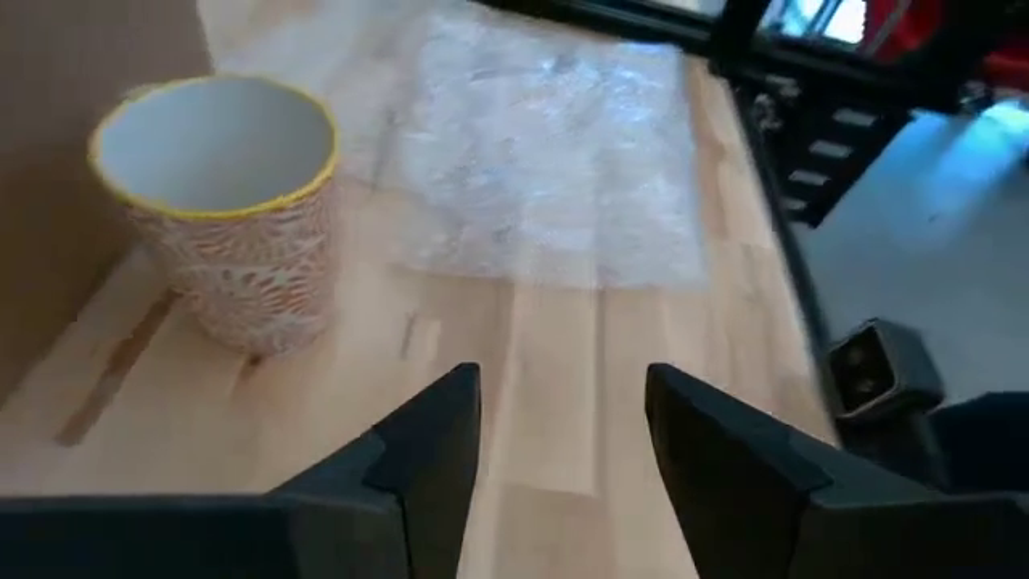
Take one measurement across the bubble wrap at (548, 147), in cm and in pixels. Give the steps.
Physical size ~ 22.9 cm
Endpoints: (393, 131), (691, 162)
Size in pixels = sqrt((691 - 393)**2 + (162 - 131)**2) = 300 px
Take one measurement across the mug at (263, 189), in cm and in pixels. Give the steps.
Physical size ~ 7.9 cm
Endpoints: (157, 261), (336, 141)
Size in pixels = sqrt((336 - 157)**2 + (261 - 141)**2) = 216 px
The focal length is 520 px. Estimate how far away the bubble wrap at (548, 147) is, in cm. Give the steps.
Depth = focal length * physical size / size in pixels = 520 * 22.9 / 300 = 39.7 cm
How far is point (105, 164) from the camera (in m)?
0.175
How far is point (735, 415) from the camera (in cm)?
7.8
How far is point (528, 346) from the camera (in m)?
0.275
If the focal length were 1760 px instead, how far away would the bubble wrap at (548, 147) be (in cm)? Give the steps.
Depth = focal length * physical size / size in pixels = 1760 * 22.9 / 300 = 134.3 cm
